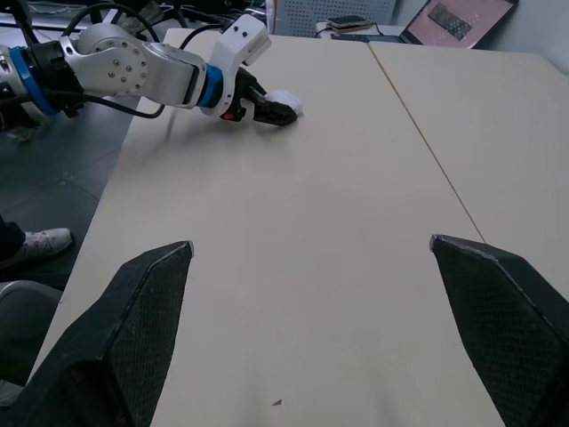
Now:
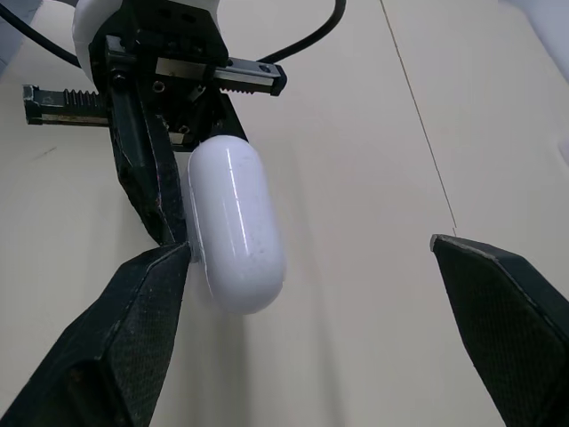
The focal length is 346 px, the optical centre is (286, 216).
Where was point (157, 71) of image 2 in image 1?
moved
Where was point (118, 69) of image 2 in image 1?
moved
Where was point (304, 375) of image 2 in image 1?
out of view
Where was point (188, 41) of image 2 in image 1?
moved
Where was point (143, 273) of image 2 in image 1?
on the gripper
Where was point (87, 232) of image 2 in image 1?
[180, 356]
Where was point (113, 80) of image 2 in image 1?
moved
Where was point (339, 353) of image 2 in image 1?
out of view
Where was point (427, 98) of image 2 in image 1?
[466, 166]
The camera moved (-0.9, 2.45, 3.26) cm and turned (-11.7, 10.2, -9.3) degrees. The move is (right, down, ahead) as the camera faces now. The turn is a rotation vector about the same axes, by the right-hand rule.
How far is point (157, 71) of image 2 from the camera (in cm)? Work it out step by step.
Match in image 1: it moved, so can't triangulate
Depth by eye ~ 13.5 cm
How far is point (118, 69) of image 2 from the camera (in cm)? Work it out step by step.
Match in image 1: it moved, so can't triangulate
Depth by eye ~ 12.8 cm
